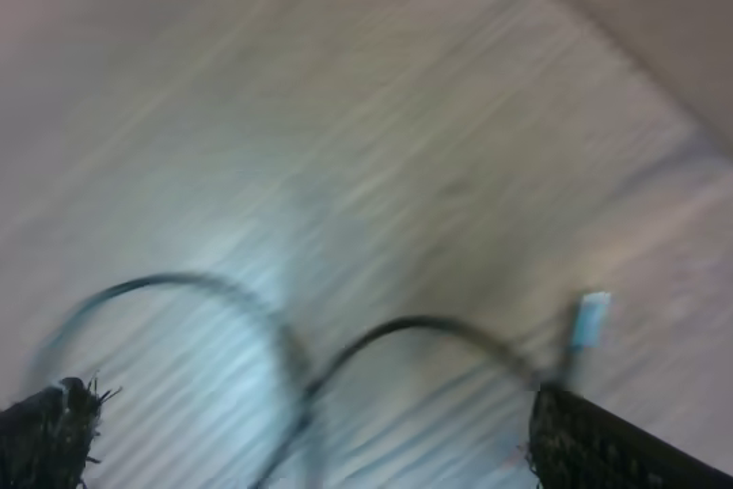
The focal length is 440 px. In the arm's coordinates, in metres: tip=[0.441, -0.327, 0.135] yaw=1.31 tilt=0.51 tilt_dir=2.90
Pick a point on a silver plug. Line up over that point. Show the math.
Silver plug: pixel (589, 322)
Going straight down, the gripper lands at: (324, 330)
Gap right in the image ≈ 0.137 m
Gap up in the image ≈ 0.005 m
Image right, in the arm's axes = (cos(yaw), sin(yaw)) = (cos(1.31), sin(1.31)) = (0.258, 0.966)
Image up, in the arm's axes = (-sin(yaw), cos(yaw)) = (-0.966, 0.258)
Move = gap right * image right + gap up * image up = 0.137 * (0.258, 0.966) + 0.005 * (-0.966, 0.258) = (0.031, 0.134) m
Target = tip + move = (0.441, -0.327) + (0.031, 0.134) = (0.472, -0.193) m
Length of the move = sqrt(0.031^2 + 0.134^2) = 0.138 m
Lined up to begin with (within 0.02 m)? 0.138 >= 0.02, so no
